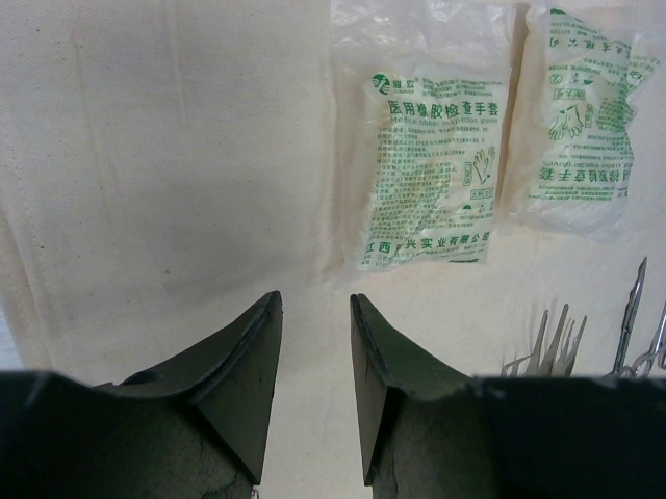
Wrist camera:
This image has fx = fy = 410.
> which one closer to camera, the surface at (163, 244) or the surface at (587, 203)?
the surface at (163, 244)
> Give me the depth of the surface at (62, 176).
approx. 13.7 cm
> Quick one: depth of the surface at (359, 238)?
approx. 18.2 cm
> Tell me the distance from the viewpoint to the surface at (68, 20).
approx. 12.5 cm
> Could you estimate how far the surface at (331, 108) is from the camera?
approx. 16.9 cm
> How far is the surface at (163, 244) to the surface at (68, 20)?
approx. 7.8 cm
